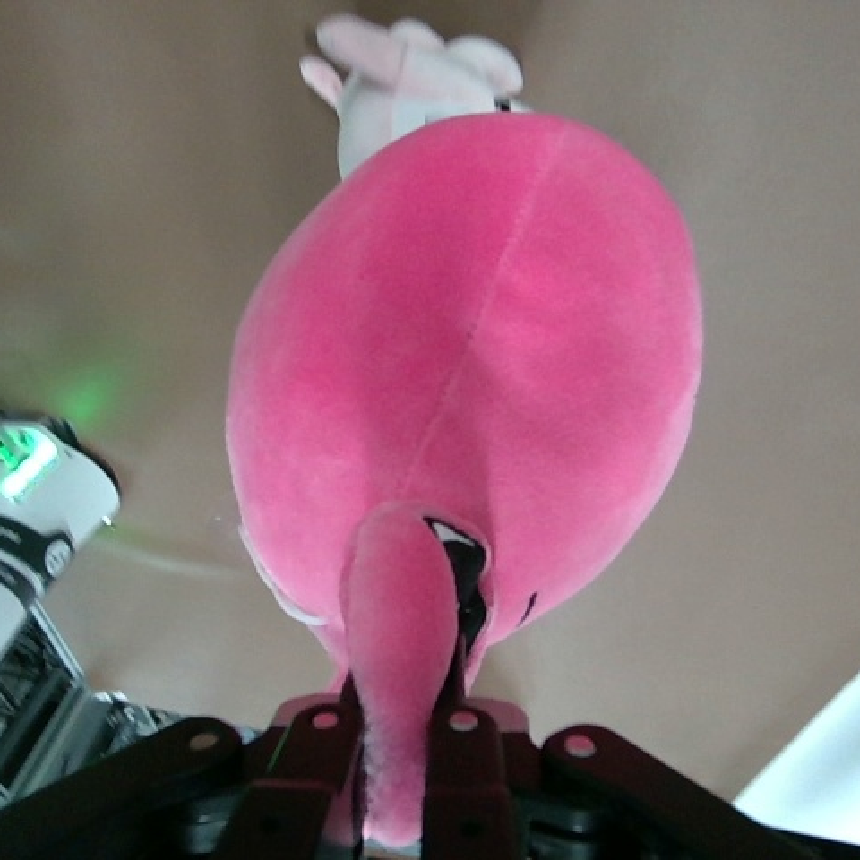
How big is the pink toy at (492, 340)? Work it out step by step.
Real size ≈ 14.4 cm
Edges: (298, 614), (626, 153)
Size in the image = sqrt((626 - 298)^2 + (614 - 153)^2) = 566 px
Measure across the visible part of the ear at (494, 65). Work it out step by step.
Real size ≈ 4.7 cm
Edges: (463, 38), (521, 89)
Size in the image = sqrt((521 - 463)^2 + (89 - 38)^2) = 77 px
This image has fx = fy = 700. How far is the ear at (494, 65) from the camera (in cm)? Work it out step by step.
Distance from the camera = focal length * real size / size in the image = 700 * 4.7 / 77 = 42.7 cm
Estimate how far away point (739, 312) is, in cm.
55.2
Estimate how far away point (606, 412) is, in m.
0.165
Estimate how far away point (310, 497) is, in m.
0.160
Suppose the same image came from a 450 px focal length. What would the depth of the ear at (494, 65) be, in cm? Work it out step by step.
Distance from the camera = focal length * real size / size in the image = 450 * 4.7 / 77 = 27.5 cm
